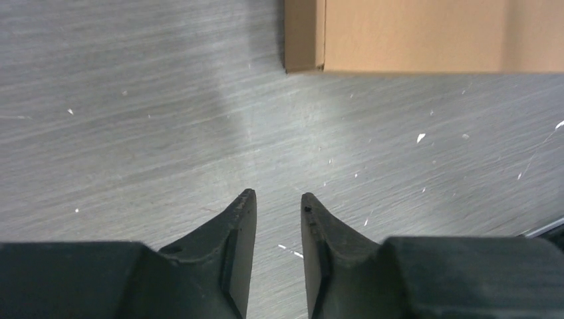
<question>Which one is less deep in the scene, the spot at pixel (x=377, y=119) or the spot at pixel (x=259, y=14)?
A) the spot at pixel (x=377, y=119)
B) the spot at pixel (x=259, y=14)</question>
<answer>B) the spot at pixel (x=259, y=14)</answer>
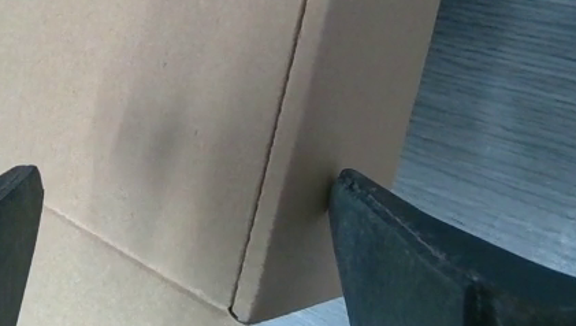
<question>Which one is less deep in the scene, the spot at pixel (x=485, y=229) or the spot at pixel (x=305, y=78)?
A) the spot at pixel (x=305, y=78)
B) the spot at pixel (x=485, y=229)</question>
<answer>A) the spot at pixel (x=305, y=78)</answer>
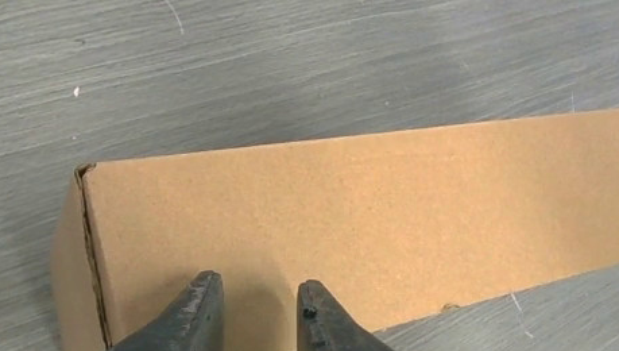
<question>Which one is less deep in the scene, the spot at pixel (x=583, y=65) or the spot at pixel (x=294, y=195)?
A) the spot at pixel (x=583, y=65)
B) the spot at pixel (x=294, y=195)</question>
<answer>B) the spot at pixel (x=294, y=195)</answer>
